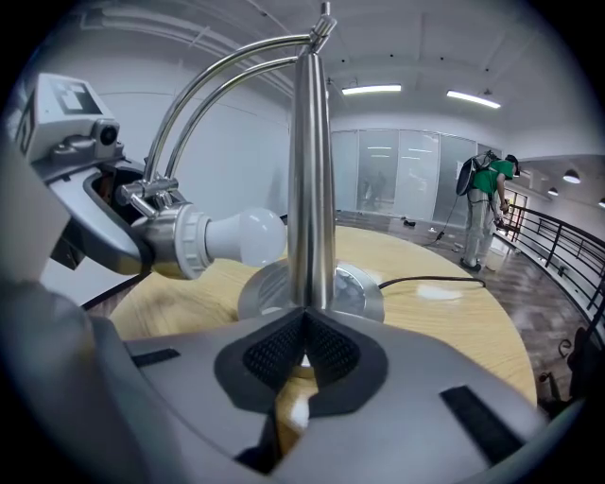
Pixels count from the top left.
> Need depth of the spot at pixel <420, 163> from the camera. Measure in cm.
287.5 centimeters
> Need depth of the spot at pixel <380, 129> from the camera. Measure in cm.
311.3 centimeters
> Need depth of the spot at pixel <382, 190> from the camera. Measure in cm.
364.6 centimeters
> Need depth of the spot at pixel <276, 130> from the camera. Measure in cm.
272.9 centimeters
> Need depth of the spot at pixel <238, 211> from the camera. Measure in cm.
243.3 centimeters
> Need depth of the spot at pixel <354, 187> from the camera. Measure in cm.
403.8 centimeters
